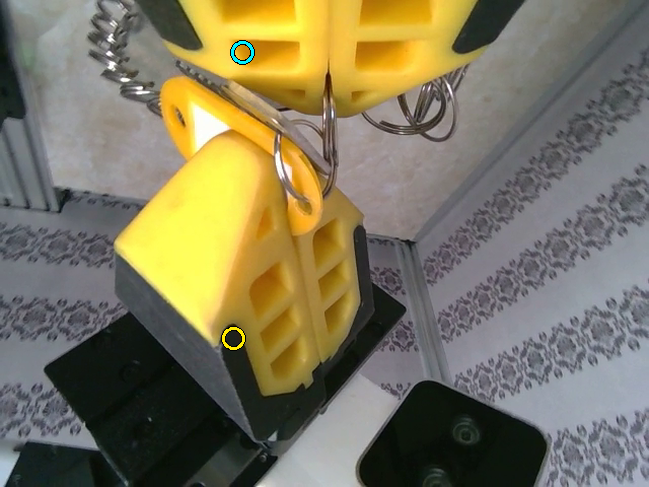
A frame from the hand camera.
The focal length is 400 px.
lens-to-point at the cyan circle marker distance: 69 millimeters
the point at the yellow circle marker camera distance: 80 millimeters
